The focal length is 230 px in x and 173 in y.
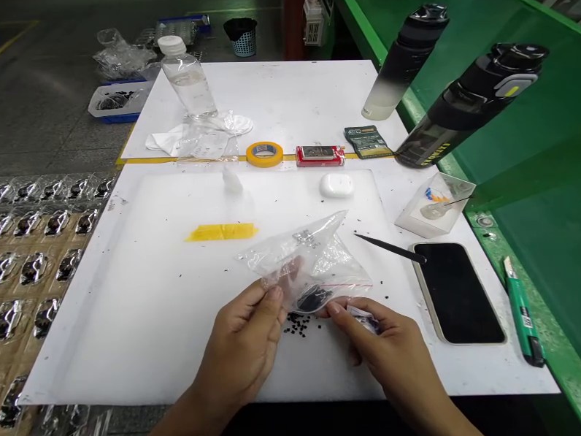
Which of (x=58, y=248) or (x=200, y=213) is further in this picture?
(x=58, y=248)

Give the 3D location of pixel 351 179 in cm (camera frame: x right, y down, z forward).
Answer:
(10.2, -8.8, 38.7)

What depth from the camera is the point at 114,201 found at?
1.287 feet

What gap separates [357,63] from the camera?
0.585 metres

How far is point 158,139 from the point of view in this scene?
439 mm

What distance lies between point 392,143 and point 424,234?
0.825 feet

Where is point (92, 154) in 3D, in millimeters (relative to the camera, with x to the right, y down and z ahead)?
(-1394, -585, 1466)

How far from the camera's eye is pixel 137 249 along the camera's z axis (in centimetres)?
33.4

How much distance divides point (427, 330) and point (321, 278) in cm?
15.4

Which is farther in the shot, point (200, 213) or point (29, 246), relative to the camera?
point (29, 246)

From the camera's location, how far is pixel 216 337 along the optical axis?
200 millimetres

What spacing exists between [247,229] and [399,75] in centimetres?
44.3

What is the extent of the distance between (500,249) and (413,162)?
0.225 metres

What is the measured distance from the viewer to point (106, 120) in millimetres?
1500

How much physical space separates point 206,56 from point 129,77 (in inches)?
27.32

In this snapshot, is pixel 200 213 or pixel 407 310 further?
pixel 200 213

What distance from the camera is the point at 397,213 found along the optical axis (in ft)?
1.286

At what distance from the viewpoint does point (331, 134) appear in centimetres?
47.7

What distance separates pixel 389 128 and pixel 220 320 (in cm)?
53.8

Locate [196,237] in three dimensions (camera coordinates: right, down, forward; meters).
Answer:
(-0.144, 0.038, 0.343)

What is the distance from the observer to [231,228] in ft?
1.148

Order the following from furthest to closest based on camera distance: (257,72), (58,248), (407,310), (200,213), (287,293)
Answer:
1. (257,72)
2. (58,248)
3. (200,213)
4. (407,310)
5. (287,293)

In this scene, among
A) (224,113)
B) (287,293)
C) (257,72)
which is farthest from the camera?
(257,72)
